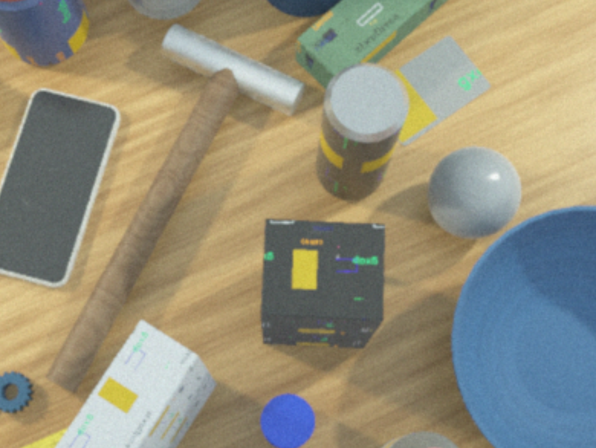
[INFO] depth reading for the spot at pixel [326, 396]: 26 inches
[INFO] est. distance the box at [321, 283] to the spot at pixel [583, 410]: 9 inches
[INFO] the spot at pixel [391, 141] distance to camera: 23 inches
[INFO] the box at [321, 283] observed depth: 22 inches
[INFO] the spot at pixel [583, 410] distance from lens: 26 inches
